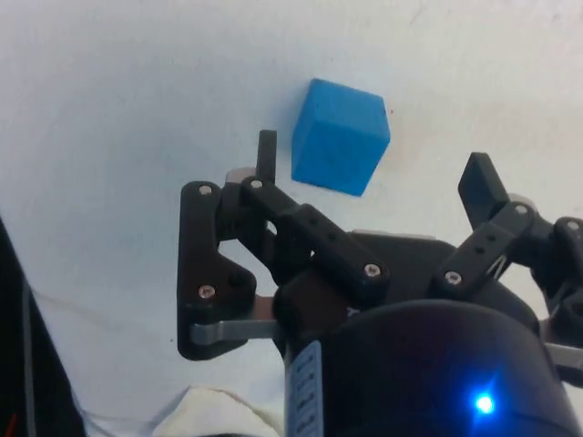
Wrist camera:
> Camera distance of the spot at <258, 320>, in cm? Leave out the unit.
14.7
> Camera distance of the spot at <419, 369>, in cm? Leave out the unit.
10.7
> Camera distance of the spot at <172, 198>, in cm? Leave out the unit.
42.5
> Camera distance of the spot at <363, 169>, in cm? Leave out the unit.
34.9
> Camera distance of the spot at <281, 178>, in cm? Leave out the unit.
41.1
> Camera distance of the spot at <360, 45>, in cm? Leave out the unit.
33.9
